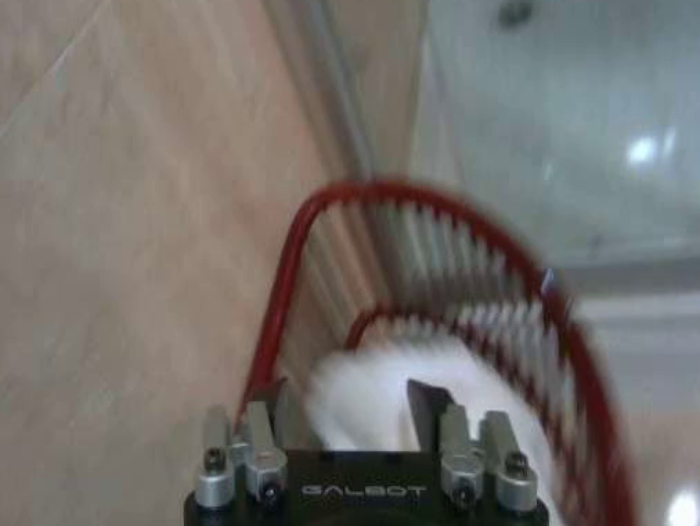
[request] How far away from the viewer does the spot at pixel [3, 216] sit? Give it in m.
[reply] 0.181m.
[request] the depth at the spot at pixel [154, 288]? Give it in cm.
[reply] 25.6cm.
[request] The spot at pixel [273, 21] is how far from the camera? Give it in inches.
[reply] 14.9in.
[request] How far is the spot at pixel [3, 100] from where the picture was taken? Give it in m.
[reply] 0.181m.
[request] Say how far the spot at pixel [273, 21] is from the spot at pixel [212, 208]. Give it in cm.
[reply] 14.9cm.
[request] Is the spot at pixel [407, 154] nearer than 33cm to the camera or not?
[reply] No.
